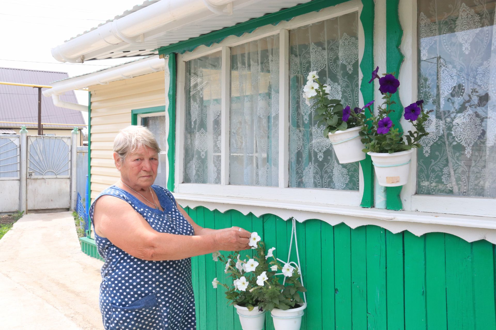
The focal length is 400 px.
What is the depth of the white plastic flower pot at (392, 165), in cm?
182.2
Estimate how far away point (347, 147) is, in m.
1.980
